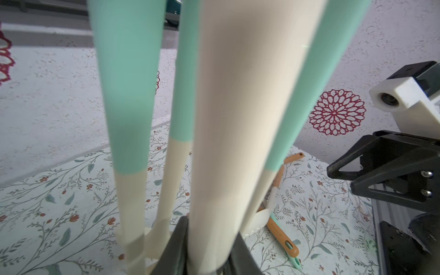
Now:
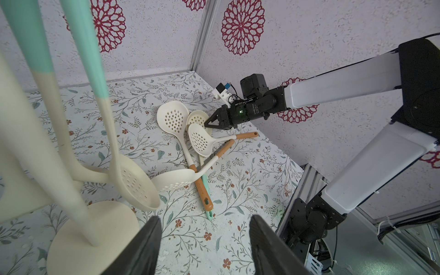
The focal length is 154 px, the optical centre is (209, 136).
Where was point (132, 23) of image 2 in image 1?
[165, 74]
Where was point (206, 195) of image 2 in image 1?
[285, 237]
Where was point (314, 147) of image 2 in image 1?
hidden
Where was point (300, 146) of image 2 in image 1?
hidden
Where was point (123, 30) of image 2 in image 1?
[158, 82]
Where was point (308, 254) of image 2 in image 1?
on the gripper
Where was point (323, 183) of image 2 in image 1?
hidden
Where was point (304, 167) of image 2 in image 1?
hidden
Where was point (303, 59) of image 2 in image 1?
[336, 70]
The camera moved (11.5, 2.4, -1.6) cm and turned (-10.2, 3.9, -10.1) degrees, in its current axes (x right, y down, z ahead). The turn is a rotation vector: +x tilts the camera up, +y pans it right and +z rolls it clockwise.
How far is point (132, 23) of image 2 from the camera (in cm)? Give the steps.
In image 1: (165, 74)
Lens distortion: small, but non-square pixels can throw off triangulation
Estimated depth ≈ 53.8 cm
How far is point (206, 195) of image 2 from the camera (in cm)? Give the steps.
In image 1: (285, 237)
Lens distortion: small, but non-square pixels can throw off triangulation
Estimated depth ≈ 39.0 cm
